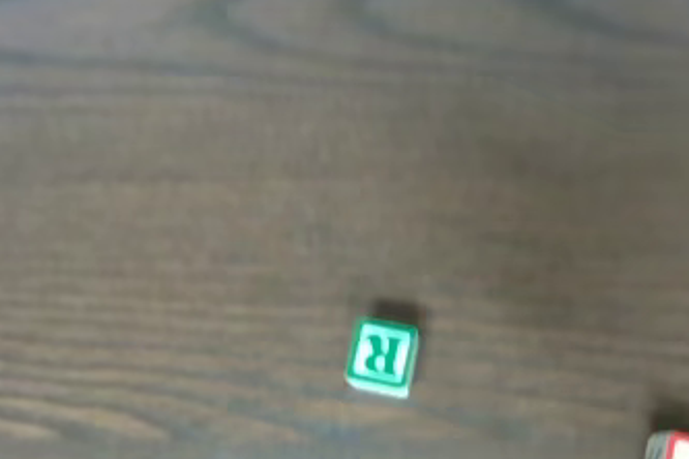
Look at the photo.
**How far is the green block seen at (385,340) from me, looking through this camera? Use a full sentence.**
The depth of the green block seen at (385,340) is 31.6 centimeters.

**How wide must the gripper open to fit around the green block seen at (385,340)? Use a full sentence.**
A gripper closing on the green block seen at (385,340) needs an opening of about 3.1 centimeters.

